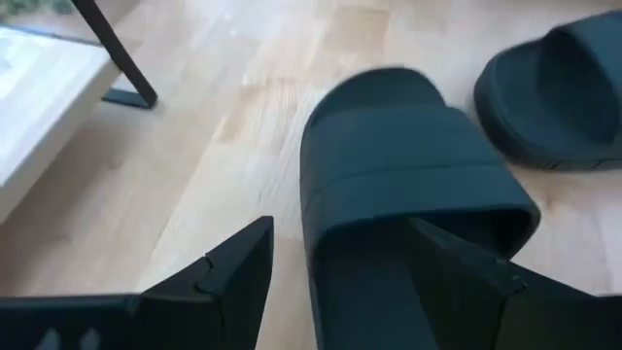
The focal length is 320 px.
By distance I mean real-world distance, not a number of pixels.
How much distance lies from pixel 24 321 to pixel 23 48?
0.227 meters

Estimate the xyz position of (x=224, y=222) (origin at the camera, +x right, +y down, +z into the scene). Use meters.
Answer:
(-0.051, 0.025, 0.180)

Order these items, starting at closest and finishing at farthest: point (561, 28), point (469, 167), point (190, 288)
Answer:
point (190, 288)
point (469, 167)
point (561, 28)

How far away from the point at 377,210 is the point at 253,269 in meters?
0.051

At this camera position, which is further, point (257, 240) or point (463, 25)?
point (463, 25)

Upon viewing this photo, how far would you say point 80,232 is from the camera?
176 mm

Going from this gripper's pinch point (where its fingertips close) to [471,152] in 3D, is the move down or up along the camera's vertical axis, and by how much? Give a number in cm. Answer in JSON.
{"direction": "up", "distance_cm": 2.9}

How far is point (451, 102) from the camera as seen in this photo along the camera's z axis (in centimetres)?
22.5

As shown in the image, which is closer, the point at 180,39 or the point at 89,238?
the point at 89,238

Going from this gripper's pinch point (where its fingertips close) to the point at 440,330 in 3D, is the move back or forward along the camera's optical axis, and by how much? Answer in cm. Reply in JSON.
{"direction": "back", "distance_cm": 2.6}

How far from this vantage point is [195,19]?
0.268 metres

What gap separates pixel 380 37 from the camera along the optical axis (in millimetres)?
258

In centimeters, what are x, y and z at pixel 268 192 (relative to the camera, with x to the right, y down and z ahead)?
(-2.7, 0.9, 19.0)

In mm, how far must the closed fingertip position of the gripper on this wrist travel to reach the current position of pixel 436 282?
35

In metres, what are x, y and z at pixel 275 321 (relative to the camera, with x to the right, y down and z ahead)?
(-0.019, 0.071, 0.154)

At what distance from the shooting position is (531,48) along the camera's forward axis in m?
0.214

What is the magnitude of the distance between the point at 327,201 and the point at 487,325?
0.067m

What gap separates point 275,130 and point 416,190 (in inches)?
4.75

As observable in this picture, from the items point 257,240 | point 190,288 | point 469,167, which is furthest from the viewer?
point 469,167

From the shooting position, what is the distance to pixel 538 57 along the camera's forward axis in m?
0.206

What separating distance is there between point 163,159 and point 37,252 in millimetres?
82

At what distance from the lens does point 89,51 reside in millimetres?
182

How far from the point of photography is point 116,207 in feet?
0.603

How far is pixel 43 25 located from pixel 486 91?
0.354 m

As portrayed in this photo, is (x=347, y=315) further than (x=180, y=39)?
No

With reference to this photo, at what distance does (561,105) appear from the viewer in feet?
0.617

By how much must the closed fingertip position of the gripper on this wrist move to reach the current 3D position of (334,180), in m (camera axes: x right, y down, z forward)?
(-0.002, -0.018, 0.014)
